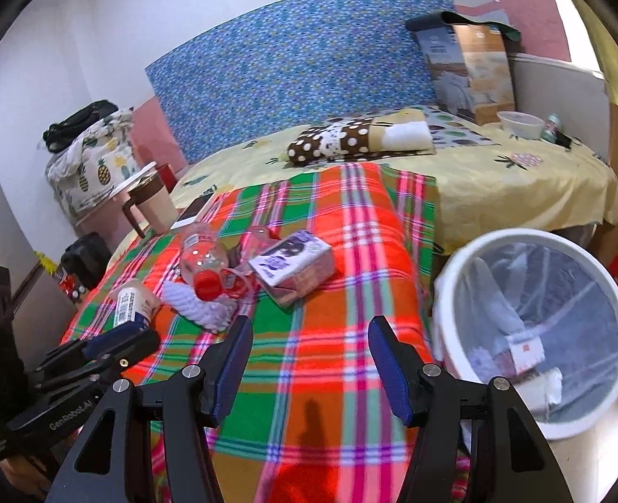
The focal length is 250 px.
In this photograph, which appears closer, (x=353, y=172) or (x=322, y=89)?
(x=353, y=172)

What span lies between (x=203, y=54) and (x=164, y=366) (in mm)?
1600

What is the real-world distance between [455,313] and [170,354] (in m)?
0.291

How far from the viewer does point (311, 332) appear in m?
0.213

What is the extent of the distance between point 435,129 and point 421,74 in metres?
0.538

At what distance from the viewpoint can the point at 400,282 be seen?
22.5cm

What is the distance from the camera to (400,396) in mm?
70

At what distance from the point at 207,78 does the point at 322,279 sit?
151.9 centimetres

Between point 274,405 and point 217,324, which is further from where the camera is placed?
point 217,324

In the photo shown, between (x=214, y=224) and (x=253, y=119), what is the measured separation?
116.1 cm

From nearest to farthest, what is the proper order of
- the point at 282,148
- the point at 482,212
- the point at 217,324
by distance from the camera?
the point at 217,324 → the point at 482,212 → the point at 282,148

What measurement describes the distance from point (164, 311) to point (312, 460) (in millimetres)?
261

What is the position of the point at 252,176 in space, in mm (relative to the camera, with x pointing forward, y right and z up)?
(872, -205, 272)

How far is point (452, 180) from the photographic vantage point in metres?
0.511

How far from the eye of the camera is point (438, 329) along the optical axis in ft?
0.603

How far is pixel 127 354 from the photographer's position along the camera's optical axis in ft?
0.400

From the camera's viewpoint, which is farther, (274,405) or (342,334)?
(342,334)

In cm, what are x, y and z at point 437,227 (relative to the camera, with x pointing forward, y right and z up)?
(54.5, 30.7, 6.0)

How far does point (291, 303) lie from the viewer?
0.244 m

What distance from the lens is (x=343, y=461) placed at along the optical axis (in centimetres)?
11.9

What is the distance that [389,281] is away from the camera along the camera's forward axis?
22.8 centimetres

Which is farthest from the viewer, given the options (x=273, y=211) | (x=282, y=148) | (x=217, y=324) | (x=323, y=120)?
(x=323, y=120)

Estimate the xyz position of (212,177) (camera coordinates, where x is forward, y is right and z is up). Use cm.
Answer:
(105.2, -43.8, 33.9)
